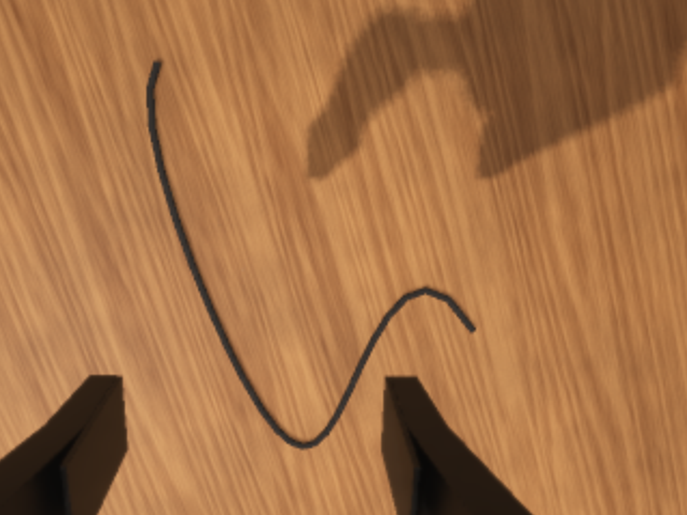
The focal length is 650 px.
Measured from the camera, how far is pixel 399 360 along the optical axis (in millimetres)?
328

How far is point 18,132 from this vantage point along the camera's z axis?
29.3 cm

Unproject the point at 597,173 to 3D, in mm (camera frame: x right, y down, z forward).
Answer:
(122, -40, 325)

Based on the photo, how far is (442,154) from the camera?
12.41 inches

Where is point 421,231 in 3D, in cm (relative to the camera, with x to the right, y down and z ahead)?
(3.7, -1.2, 32.0)

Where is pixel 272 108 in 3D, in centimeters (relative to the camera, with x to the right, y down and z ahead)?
(-3.3, -6.8, 30.3)

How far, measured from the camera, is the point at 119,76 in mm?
294

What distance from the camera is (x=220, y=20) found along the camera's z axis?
29.5 centimetres

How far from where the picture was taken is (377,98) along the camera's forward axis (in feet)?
1.011

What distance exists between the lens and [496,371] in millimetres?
335

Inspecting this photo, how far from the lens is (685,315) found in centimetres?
34.1

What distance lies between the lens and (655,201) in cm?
33.0
